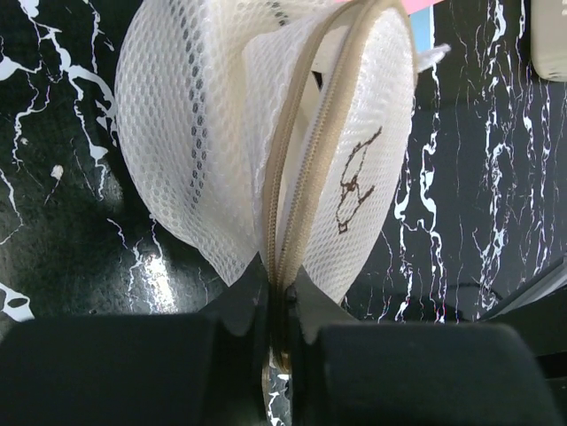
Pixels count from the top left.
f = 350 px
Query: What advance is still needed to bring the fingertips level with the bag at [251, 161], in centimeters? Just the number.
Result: 1.9
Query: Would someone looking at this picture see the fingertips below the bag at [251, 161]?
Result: yes
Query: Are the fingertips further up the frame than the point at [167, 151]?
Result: no
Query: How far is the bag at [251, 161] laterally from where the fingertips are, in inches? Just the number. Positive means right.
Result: -0.4
